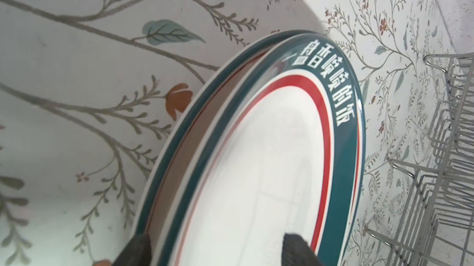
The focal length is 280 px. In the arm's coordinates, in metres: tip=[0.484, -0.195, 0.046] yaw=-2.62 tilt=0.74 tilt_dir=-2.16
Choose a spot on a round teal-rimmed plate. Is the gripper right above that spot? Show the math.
Round teal-rimmed plate: at (271, 180)
Spot straight below the gripper: (151, 197)
Error right in the image ≈ 0.072 m
Error up in the image ≈ -0.010 m, after correcting for the viewing angle (in raw pixels, the point is above the landing spot)
Image right, in the arm's axes = (cos(yaw), sin(yaw)) = (cos(-2.62), sin(-2.62)) = (-0.867, -0.498)
Image up, in the arm's axes = (-sin(yaw), cos(yaw)) = (0.498, -0.867)
Move = error right × image right + error up × image up = 0.072 × (-0.867, -0.498) + (-0.010) × (0.498, -0.867) = (-0.067, -0.027) m
Target = tip + move = (0.484, -0.195) + (-0.067, -0.027) = (0.417, -0.222) m
Length of the move = √((-0.067)² + (-0.027)²) = 0.072 m
Lined up (within 0.02 m)? 0.072 ≥ 0.02, so no
